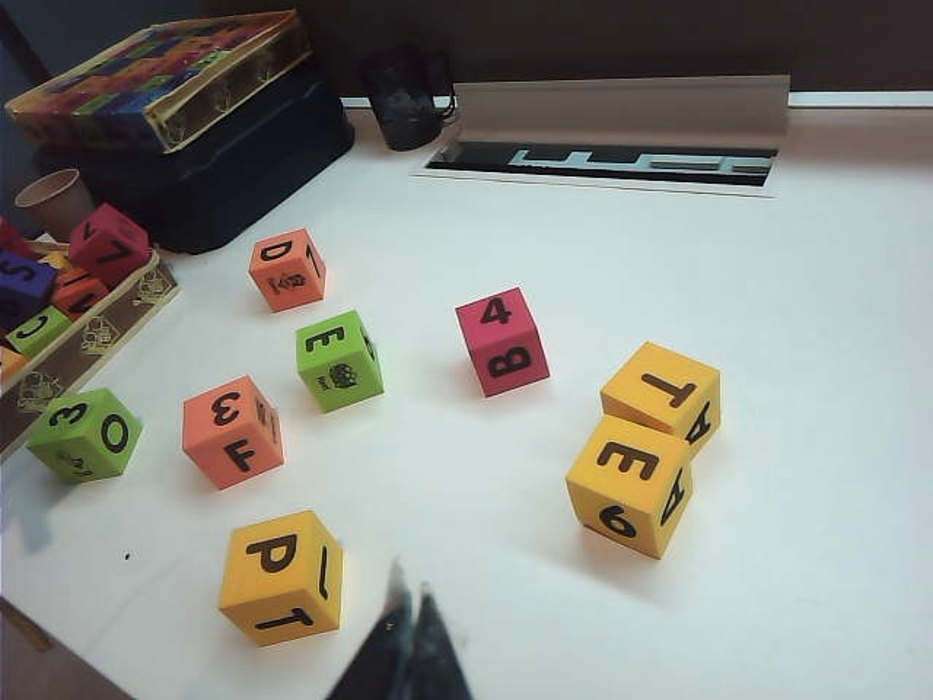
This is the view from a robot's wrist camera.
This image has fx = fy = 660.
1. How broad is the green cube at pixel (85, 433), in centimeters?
7.7 centimeters
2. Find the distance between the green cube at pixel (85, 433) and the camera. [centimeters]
49.9 centimeters
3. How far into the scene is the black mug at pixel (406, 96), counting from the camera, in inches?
30.9 inches
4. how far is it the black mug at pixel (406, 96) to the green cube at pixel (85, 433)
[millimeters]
507 millimeters
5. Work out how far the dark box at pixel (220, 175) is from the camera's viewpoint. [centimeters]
73.0 centimeters
